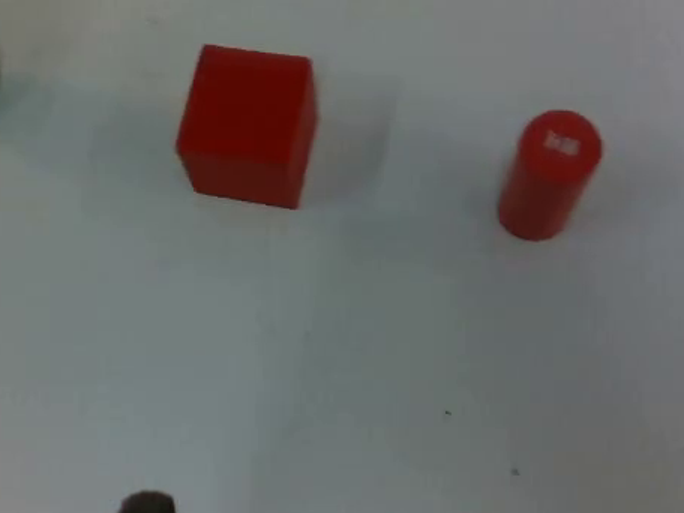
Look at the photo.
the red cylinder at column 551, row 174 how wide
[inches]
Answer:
1.2 in.
